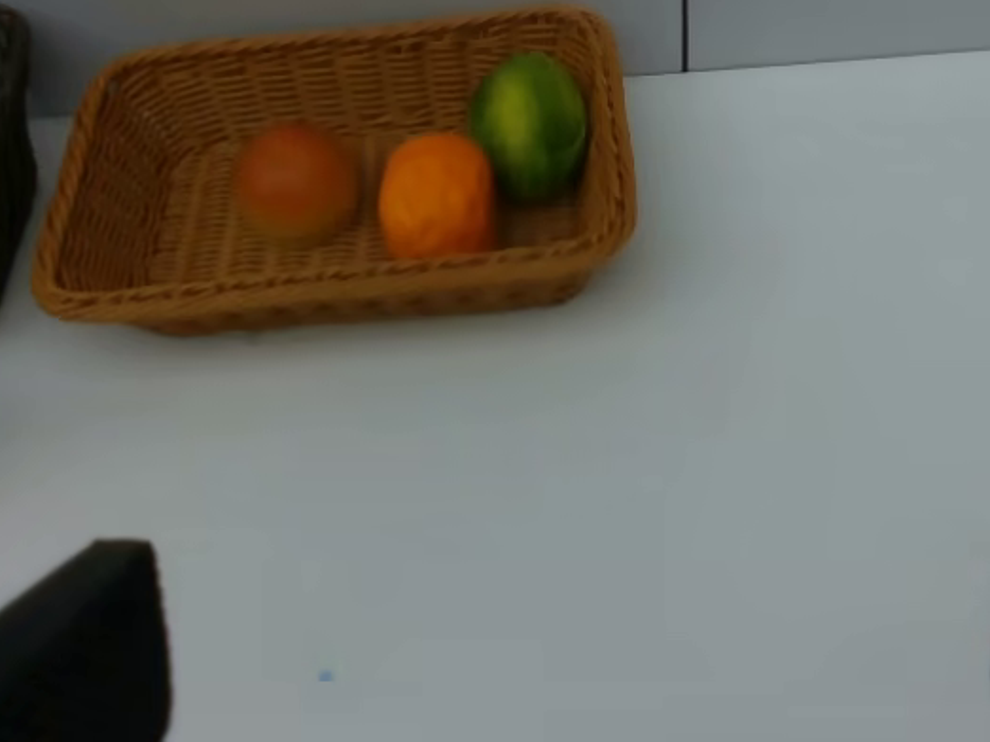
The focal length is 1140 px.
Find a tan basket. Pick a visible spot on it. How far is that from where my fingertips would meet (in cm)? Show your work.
Where the fingertips would meet: at (585, 588), depth ≈ 12.0 cm
Tan basket: at (318, 290), depth ≈ 52.8 cm
Ahead = object depth - fingertip depth = 52.8 - 12.0 = 40.8 cm
Right of the fingertips ≈ -10.7 cm
Down from the fingertips ≈ -3.3 cm
Distance = √(ahead² + right² + down²) = √(40.8² + (-10.7)² + (-3.3)²) = 42.3 cm
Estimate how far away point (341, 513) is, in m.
0.529
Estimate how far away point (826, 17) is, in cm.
65.5
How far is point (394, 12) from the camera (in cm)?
65.4
